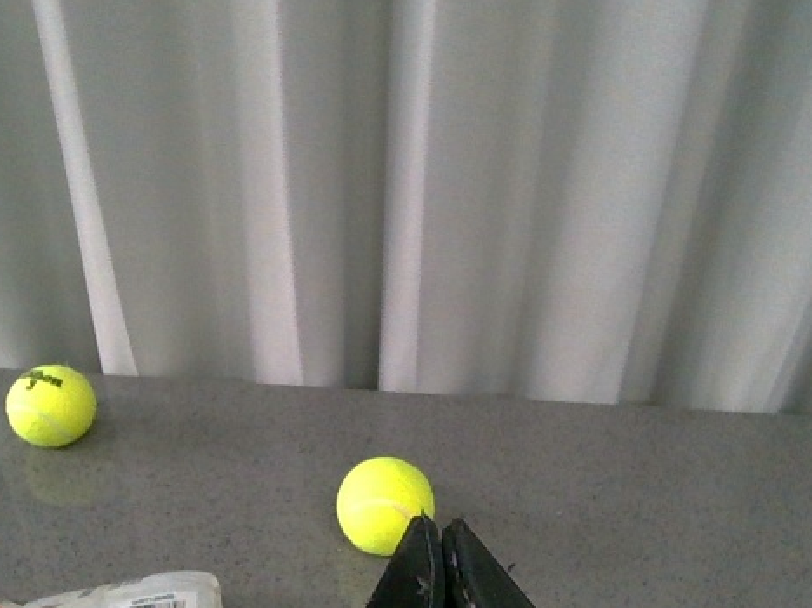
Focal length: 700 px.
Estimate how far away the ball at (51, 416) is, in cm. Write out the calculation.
Real span ≈ 6.8 cm
Edges: (51, 365), (51, 447)
Span in the image = 447 − 365 = 82 px
Distance from the camera = focal length × real span / span in the image = 700 × 6.8 / 82 = 58.0 cm
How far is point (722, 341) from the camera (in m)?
0.66
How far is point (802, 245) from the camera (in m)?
0.58
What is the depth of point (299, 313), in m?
0.64
